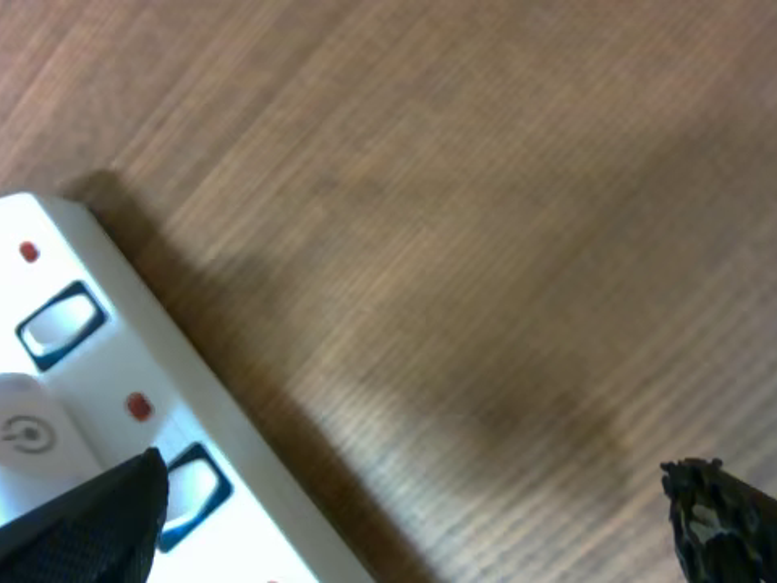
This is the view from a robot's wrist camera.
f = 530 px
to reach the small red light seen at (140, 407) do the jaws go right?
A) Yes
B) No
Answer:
B
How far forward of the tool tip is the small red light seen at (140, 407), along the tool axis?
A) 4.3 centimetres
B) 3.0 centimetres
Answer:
B
